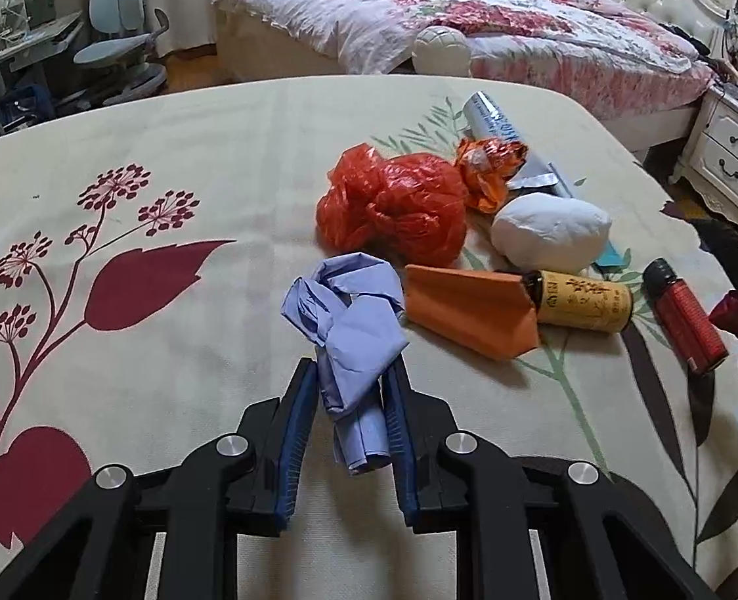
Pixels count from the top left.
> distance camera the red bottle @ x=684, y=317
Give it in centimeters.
The distance from the camera to the red bottle @ x=684, y=317 is 16.6 cm.
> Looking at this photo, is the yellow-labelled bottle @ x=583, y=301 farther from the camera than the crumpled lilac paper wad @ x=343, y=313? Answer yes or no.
yes
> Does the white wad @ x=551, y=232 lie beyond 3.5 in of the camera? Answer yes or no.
yes
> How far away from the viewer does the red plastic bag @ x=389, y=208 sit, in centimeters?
The red plastic bag @ x=389, y=208 is at a depth of 17.8 cm.
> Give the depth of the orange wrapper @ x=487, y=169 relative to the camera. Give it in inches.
The orange wrapper @ x=487, y=169 appears at a camera distance of 8.0 in.
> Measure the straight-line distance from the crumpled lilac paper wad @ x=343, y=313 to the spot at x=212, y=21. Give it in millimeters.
Taking depth into account, the crumpled lilac paper wad @ x=343, y=313 and the spot at x=212, y=21 are 2912 mm apart.
